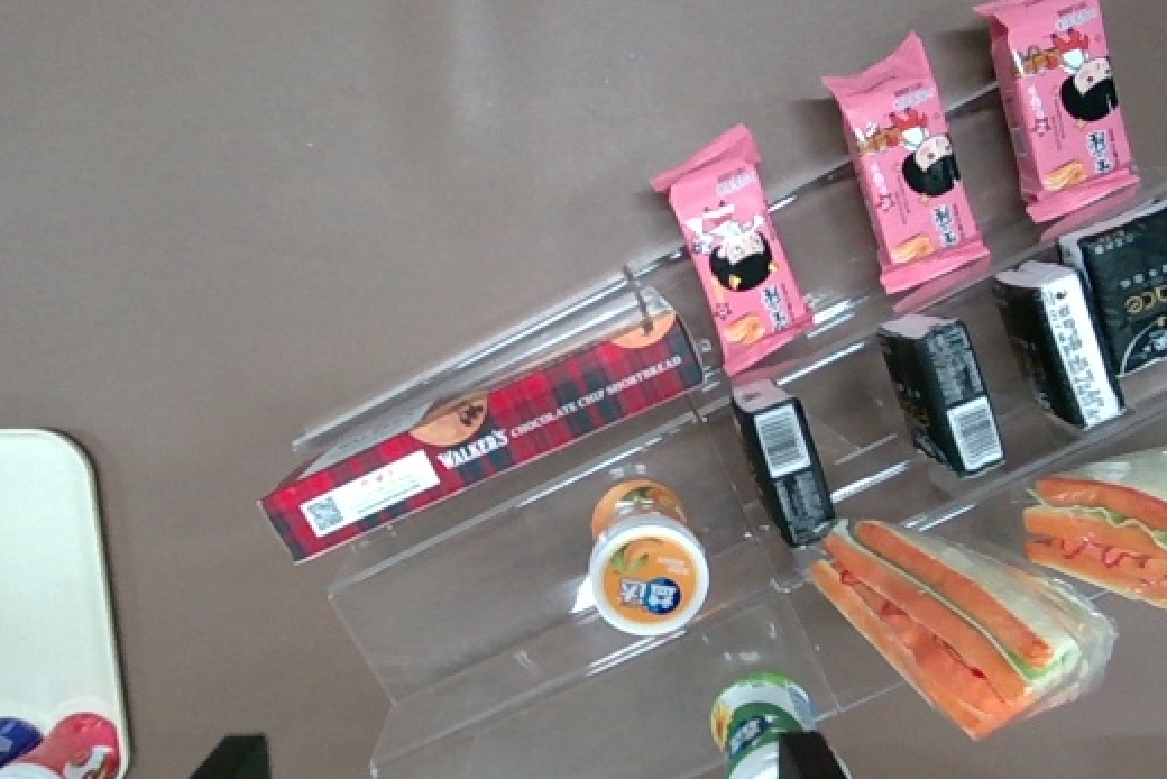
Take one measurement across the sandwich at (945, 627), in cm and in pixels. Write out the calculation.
True span ≈ 6.5 cm
Endpoints: (904, 677), (1000, 562)
Apparent span = √((1000 - 904)² + (677 - 562)²) = 150 px
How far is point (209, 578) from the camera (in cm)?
58.1
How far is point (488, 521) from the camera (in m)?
0.559
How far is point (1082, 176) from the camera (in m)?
0.457
